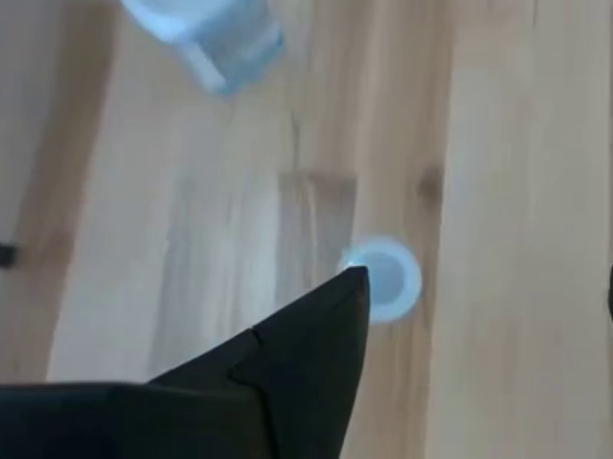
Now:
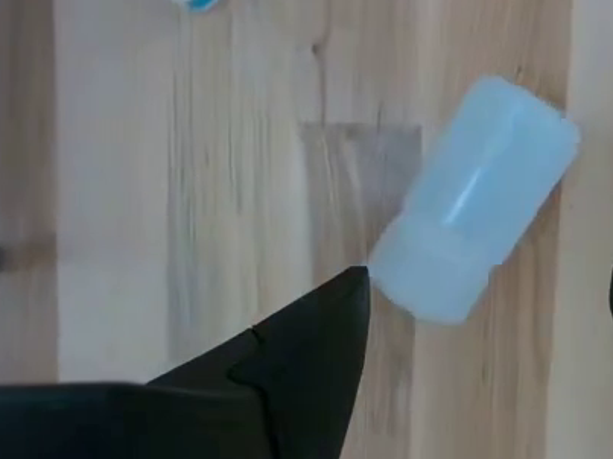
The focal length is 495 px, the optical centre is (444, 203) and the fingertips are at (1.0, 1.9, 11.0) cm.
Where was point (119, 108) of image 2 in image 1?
[147, 153]
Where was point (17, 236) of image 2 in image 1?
[38, 240]
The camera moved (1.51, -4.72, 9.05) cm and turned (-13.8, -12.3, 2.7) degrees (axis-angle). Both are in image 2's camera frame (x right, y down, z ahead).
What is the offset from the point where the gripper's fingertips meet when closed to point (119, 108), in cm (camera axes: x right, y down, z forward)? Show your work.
Match in image 1: (147, 153)
Lens distortion: small
With the camera's turn undone = (147, 153) rotated by (13.8, 12.3, -2.7) degrees = (262, 49)
Parallax in x = 262 - 119 = 143 px
Pixels from centre = 262 - 444 = -182 px
Depth = (focal length * move right - pixels from centre * move ahead) / parallax = (495 * 1.51 - (-182) * 9.05) / 143 = (747.45 - (-1647.1)) / 143 = 2394.55 / 143 = 16.7 cm
Right of the camera ~ -11.1 cm
Down from the camera ~ -3.3 cm
Offset = (right, down, depth) - fingertips = (-11.1, -3.3, 16.7) - (1.0, 1.9, 11.0) = (-12.1, -5.2, 5.7) cm
If I closed now, would that point be between the fingertips? no
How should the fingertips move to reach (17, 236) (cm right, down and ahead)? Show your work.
Match in image 1: (38, 240)
Lens distortion: small
With the camera's turn undone = (38, 240) rotated by (13.8, 12.3, -2.7) degrees = (189, 137)
Parallax in x = 189 - 17 = 172 px
Pixels from centre = 189 - 444 = -255 px
Depth = (focal length * move right - pixels from centre * move ahead) / parallax = (495 * 1.51 - (-255) * 9.05) / 172 = (747.45 - (-2307.75)) / 172 = 3055.2 / 172 = 17.8 cm
Right of the camera ~ -15.6 cm
Down from the camera ~ 1.2 cm
Offset = (right, down, depth) - fingertips = (-15.6, 1.2, 17.8) - (1.0, 1.9, 11.0) = (-16.6, -0.7, 6.8) cm
If I closed now, would that point be between the fingertips? no
